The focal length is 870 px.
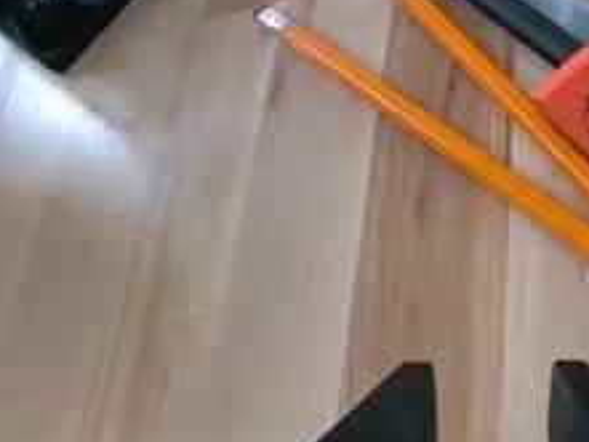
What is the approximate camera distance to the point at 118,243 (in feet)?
0.984

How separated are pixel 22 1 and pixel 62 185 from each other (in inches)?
3.18

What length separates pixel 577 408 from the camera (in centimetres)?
8.7

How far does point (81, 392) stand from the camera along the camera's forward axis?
27.3 centimetres

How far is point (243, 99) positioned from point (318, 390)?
118 millimetres

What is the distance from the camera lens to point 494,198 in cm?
22.9

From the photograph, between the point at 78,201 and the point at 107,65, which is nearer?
the point at 78,201

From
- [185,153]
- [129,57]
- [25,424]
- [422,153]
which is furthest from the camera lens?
[129,57]

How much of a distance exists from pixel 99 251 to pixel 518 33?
0.155 metres

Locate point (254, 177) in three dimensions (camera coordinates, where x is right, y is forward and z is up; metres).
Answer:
(-0.012, 0.283, 0.014)

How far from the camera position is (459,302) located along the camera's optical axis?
0.715 ft

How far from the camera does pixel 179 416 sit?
0.811 feet

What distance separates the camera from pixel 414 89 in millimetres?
265

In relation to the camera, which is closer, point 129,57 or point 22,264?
point 22,264

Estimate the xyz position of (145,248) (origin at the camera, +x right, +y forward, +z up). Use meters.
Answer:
(-0.047, 0.292, -0.009)

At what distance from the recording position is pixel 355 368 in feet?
0.736

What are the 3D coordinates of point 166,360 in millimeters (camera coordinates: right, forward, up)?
(-36, 261, -41)

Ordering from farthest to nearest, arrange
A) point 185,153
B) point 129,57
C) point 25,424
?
point 129,57, point 185,153, point 25,424

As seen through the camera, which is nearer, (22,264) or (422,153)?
(422,153)

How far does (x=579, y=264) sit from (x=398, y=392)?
0.128 meters

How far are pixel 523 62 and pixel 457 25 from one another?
3.0cm

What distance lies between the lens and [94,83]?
0.359m

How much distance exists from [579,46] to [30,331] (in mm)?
198
